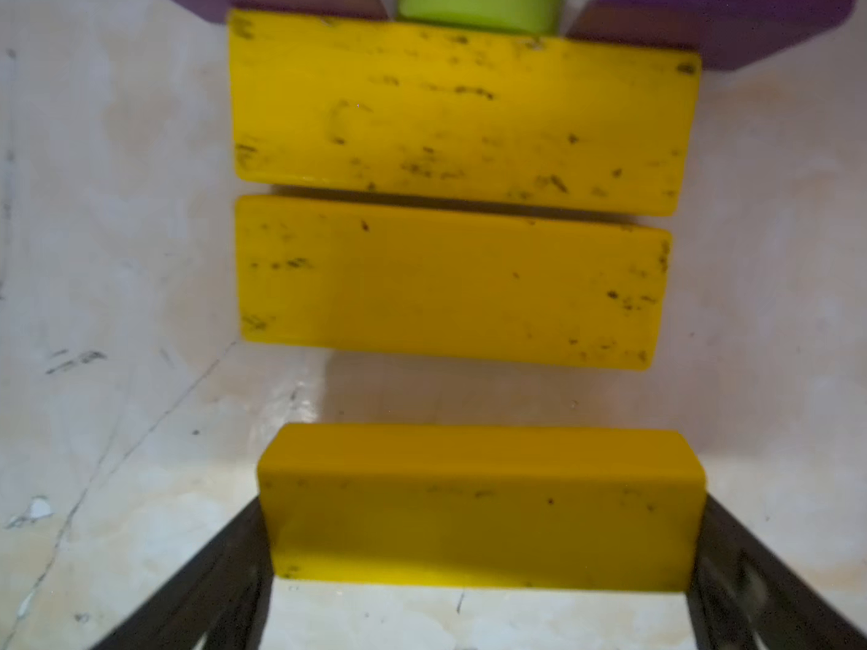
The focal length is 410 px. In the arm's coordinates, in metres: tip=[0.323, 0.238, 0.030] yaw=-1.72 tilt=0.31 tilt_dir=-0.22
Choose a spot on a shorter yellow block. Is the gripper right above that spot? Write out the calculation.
Shorter yellow block: pixel (358, 278)
Spot straight below the gripper: (462, 470)
Offset right in the image ≈ -0.024 m
Offset up in the image ≈ 0.052 m
Image right, in the arm's axes = (cos(yaw), sin(yaw)) = (cos(-1.72), sin(-1.72)) = (-0.149, -0.989)
Image up, in the arm's axes = (-sin(yaw), cos(yaw)) = (0.989, -0.149)
Move = offset right × image right + offset up × image up = -0.024 × (-0.149, -0.989) + 0.052 × (0.989, -0.149) = (0.055, 0.016) m
Goal = tip + move = (0.323, 0.238) + (0.055, 0.016) = (0.378, 0.254) m
Length of the move = √(0.055² + 0.016²) = 0.057 m
Lined up (within 0.02 m)? 0.057 ≥ 0.02, so no
